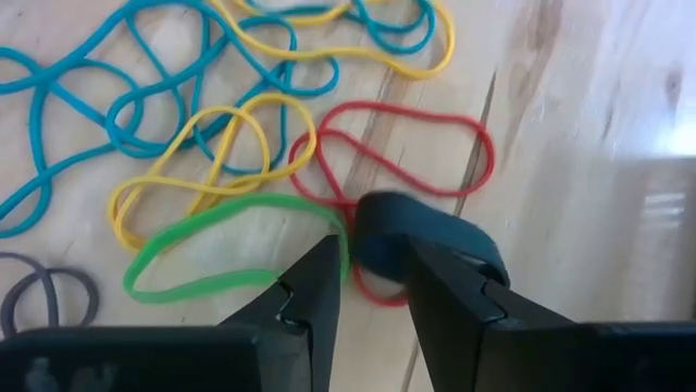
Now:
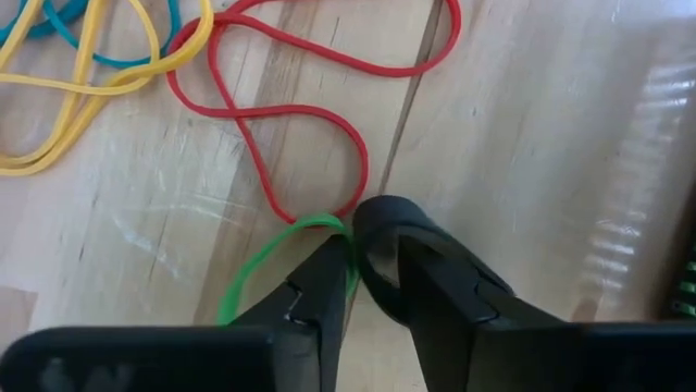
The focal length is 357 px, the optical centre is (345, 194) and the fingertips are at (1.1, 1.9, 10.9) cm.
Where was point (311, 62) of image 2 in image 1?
[384, 173]
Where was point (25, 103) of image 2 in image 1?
[160, 198]
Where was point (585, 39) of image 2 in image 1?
[591, 174]
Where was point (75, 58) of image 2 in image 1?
[210, 165]
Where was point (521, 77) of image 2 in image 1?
[544, 201]
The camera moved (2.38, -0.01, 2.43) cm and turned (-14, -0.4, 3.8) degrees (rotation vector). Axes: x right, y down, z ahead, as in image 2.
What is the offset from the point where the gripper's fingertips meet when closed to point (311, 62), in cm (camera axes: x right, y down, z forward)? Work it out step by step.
In image 1: (384, 173)
Lens distortion: small
Without the rotation = (384, 173) rotated by (14, 0.4, -3.8) degrees = (384, 80)
Parallax in x = 384 − 311 = 73 px
Pixels from centre = 384 − 345 = 39 px
Depth = (focal length × move right − pixels from centre × move ahead) ÷ parallax = (357 × 2.38 − 39 × 2.43) ÷ 73 = (849.66 − 94.77) ÷ 73 = 754.89 ÷ 73 = 10.3 cm
Right of the camera = (x − centre x) × depth ÷ focal length = (311 − 345) × 10.3 ÷ 357 = -1.0 cm
Down from the camera = (y − centre y) × depth ÷ focal length = (62 − 194) × 10.3 ÷ 357 = -3.8 cm
From the fingertips = (right, down, depth) − fingertips = (-1.0, -3.8, 10.3) − (1.1, 1.9, 10.9) = (-2.1, -5.7, -0.6) cm
If I closed now, would that point be between the fingertips? no
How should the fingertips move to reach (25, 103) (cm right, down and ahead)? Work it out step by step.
In image 1: (160, 198)
Lens distortion: small
Without the rotation = (160, 198) rotated by (14, 0.4, -3.8) degrees = (157, 122)
Parallax in x = 157 − 25 = 132 px
Pixels from centre = 157 − 345 = -188 px
Depth = (focal length × move right − pixels from centre × move ahead) ÷ parallax = (357 × 2.38 − (-188) × 2.43) ÷ 132 = (849.66 − (-456.84)) ÷ 132 = 1306.5 ÷ 132 = 9.9 cm
Right of the camera = (x − centre x) × depth ÷ focal length = (25 − 345) × 9.9 ÷ 357 = -8.9 cm
Down from the camera = (y − centre y) × depth ÷ focal length = (103 − 194) × 9.9 ÷ 357 = -2.5 cm
From the fingertips = (right, down, depth) − fingertips = (-8.9, -2.5, 9.9) − (1.1, 1.9, 10.9) = (-10.0, -4.4, -1.0) cm
If I closed now, would that point be between the fingertips? no
